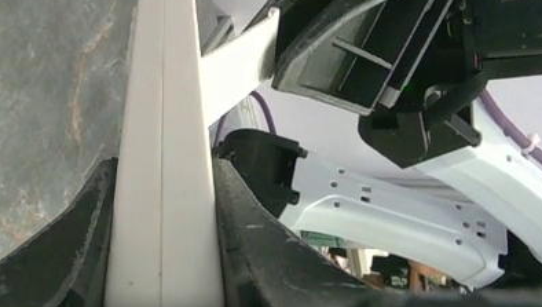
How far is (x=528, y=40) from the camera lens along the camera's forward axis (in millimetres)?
332

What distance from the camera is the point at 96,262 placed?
0.088 meters

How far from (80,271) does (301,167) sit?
474mm

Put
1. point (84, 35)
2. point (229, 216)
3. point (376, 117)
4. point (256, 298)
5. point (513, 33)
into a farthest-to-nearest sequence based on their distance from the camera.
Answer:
point (84, 35)
point (376, 117)
point (513, 33)
point (229, 216)
point (256, 298)

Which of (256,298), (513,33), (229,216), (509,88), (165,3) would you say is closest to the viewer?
(256,298)

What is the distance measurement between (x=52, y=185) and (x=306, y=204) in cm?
21.6

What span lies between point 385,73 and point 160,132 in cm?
16.4

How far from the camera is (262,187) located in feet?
1.746

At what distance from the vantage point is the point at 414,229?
547 millimetres

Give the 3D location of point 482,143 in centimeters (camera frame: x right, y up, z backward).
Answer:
(13.8, 0.8, -42.7)

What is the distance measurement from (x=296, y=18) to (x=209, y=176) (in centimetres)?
13.2

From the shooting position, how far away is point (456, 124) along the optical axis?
0.400 meters

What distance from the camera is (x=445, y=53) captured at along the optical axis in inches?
14.18

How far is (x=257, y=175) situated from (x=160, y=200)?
42.8 centimetres

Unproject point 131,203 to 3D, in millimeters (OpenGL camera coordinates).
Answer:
(-26, -9, -108)

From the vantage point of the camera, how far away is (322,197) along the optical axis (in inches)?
21.26

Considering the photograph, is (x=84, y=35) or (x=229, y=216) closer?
(x=229, y=216)

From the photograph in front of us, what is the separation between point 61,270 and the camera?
0.078 m

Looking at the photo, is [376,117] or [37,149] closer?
[376,117]

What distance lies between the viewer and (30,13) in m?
0.424

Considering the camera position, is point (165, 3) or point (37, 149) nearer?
point (165, 3)

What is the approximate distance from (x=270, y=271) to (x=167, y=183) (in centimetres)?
3.9

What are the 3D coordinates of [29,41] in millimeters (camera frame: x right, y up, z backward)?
(-183, 84, -423)
